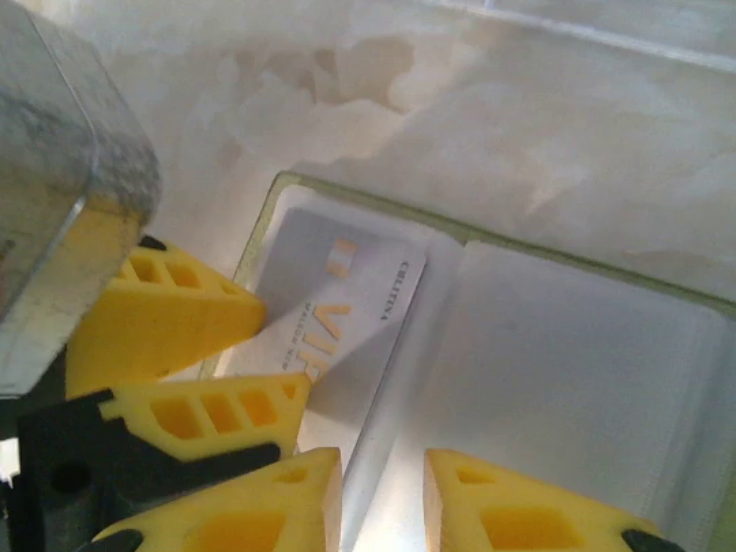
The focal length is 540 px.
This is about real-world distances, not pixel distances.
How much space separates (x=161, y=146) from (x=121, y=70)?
0.162ft

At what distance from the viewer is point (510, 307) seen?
13.9 cm

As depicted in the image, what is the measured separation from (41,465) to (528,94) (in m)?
0.15

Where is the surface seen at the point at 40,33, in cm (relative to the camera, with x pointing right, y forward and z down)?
(-4.5, 7.4, -3.3)

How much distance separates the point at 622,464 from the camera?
0.12 meters

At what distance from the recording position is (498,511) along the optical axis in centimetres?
7.0

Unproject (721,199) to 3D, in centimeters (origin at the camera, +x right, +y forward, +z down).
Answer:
(8.9, 13.1, -1.9)

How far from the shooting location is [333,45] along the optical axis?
19.0 cm

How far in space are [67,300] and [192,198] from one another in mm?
133

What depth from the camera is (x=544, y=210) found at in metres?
0.15

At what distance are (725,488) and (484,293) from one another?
70 millimetres

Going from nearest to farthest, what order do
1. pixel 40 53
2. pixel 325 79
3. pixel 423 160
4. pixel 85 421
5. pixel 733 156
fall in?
pixel 40 53, pixel 85 421, pixel 733 156, pixel 423 160, pixel 325 79

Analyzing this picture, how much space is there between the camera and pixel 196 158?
0.21 m

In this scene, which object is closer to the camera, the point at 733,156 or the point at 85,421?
the point at 85,421

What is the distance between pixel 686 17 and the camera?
142mm

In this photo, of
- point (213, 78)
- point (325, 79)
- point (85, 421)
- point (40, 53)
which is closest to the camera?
point (40, 53)

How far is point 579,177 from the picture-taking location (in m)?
0.15

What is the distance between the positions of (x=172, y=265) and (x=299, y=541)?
0.352 ft

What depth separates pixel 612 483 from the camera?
0.12m

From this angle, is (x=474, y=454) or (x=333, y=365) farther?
(x=333, y=365)

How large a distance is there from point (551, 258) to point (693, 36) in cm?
7.0

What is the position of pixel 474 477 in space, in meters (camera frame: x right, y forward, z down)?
(0.016, 0.079, 0.030)

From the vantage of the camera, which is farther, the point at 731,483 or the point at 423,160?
the point at 423,160
